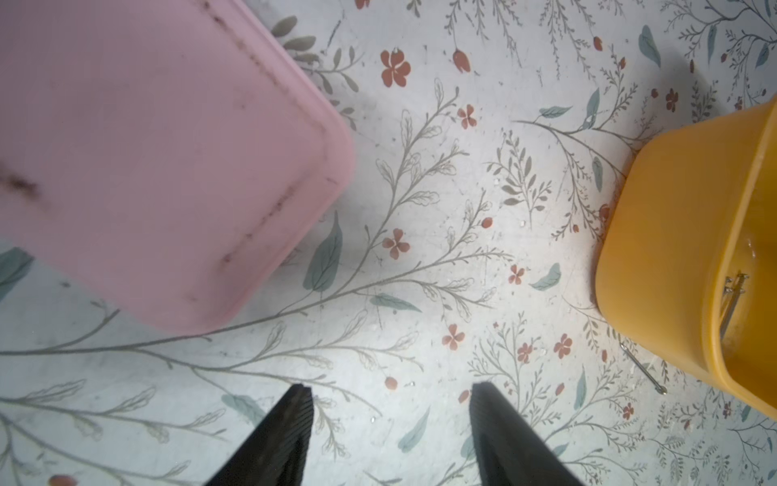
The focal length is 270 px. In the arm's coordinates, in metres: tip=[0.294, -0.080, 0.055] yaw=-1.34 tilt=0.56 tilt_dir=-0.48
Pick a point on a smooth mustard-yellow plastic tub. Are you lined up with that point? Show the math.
Smooth mustard-yellow plastic tub: pixel (692, 231)
Going straight down, the gripper lands at: (355, 347)
Gap right in the image ~ 0.169 m
Gap up in the image ~ 0.052 m
Image right, in the arm's axes = (cos(yaw), sin(yaw)) = (cos(-1.34), sin(-1.34)) = (0.229, -0.973)
Image up, in the arm's axes = (-sin(yaw), cos(yaw)) = (0.973, 0.229)
Move = gap right * image right + gap up * image up = 0.169 * (0.229, -0.973) + 0.052 * (0.973, 0.229) = (0.089, -0.153) m
New position = tip + move = (0.294, -0.080) + (0.089, -0.153) = (0.383, -0.233) m
Length of the move = sqrt(0.089**2 + (-0.153)**2) = 0.177 m
Lined up (within 0.02 m)? 0.177 >= 0.02, so no
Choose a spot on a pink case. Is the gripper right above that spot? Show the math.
Pink case: pixel (176, 149)
Going straight down, the gripper lands at: (355, 347)
Gap right in the image ~ -0.061 m
Gap up in the image ~ 0.077 m
Image right, in the arm's axes = (cos(yaw), sin(yaw)) = (cos(-1.34), sin(-1.34)) = (0.229, -0.973)
Image up, in the arm's axes = (-sin(yaw), cos(yaw)) = (0.973, 0.229)
Move = gap right * image right + gap up * image up = -0.061 * (0.229, -0.973) + 0.077 * (0.973, 0.229) = (0.061, 0.077) m
New position = tip + move = (0.294, -0.080) + (0.061, 0.077) = (0.355, -0.003) m
Length of the move = sqrt(0.061**2 + 0.077**2) = 0.098 m
Lined up (within 0.02 m)? 0.098 >= 0.02, so no
